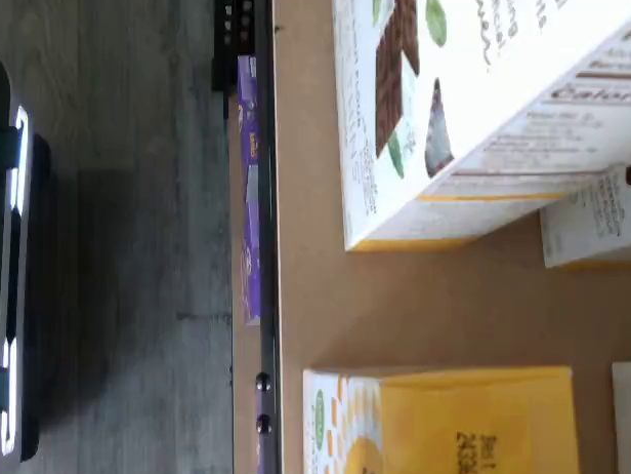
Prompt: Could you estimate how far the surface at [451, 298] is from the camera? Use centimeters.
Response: roughly 27.4 centimeters

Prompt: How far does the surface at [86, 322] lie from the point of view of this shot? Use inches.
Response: roughly 36.7 inches

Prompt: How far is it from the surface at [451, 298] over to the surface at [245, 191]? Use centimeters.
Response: roughly 62.9 centimeters

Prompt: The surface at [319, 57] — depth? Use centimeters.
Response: roughly 28.9 centimeters

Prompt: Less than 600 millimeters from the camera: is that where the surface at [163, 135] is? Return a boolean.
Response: false

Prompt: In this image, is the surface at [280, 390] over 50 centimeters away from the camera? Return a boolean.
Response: false

